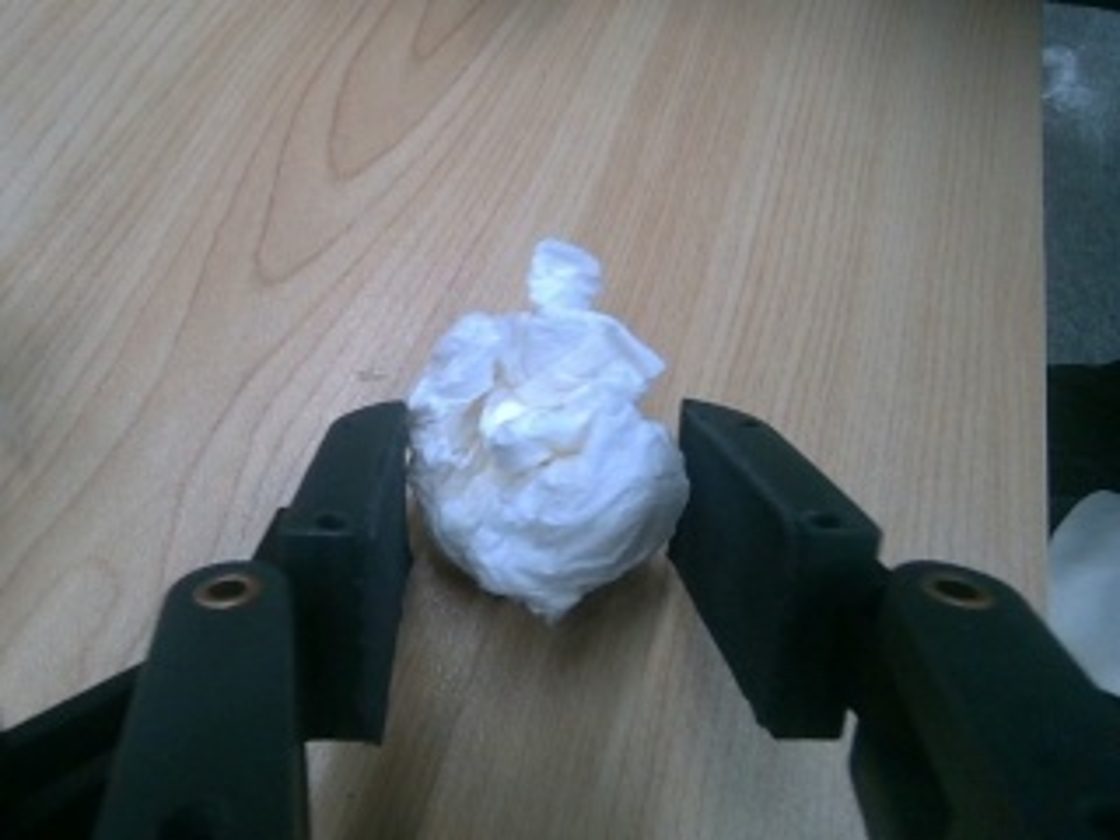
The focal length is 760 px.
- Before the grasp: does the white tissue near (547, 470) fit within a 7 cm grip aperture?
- Yes
